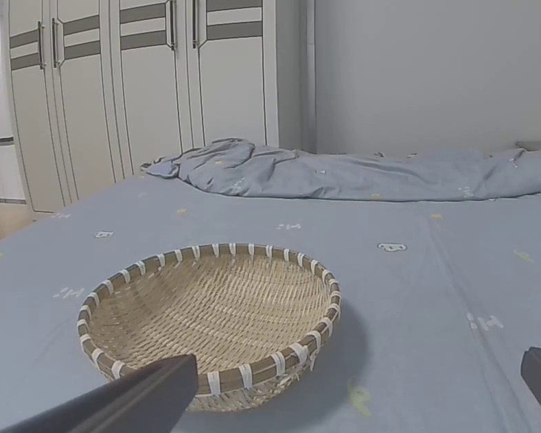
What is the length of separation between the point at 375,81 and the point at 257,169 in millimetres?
1047

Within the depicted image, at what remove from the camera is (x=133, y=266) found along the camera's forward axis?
1.520 feet

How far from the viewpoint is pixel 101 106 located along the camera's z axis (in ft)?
5.311

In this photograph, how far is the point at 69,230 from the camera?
83.2 centimetres

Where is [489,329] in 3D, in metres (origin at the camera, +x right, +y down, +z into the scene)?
(0.263, 0.146, 0.376)

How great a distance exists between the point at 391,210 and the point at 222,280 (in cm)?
45.9

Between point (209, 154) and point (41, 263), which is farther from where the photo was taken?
point (209, 154)

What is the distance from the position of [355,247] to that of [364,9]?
1.508 metres

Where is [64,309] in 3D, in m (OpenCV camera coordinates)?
(-0.318, 0.141, 0.521)

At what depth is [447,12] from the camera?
1.482 metres

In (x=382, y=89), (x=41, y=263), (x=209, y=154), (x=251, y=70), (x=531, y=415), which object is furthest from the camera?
(x=382, y=89)

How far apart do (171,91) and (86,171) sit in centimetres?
65.0

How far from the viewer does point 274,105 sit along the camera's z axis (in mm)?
1410

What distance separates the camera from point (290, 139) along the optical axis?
1635mm

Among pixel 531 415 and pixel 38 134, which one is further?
pixel 38 134

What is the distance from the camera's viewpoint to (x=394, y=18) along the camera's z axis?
1.576 metres

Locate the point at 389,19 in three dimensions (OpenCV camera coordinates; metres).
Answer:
(0.572, -1.012, 1.583)

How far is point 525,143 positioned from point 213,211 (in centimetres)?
164.5

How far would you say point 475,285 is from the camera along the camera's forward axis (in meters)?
0.471

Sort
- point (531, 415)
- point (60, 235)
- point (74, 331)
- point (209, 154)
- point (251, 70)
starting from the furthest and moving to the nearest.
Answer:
point (251, 70), point (209, 154), point (60, 235), point (74, 331), point (531, 415)

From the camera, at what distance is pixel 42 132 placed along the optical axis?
1.768 metres

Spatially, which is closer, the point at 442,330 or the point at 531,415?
the point at 531,415

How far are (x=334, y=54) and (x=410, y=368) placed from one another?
171.6 cm
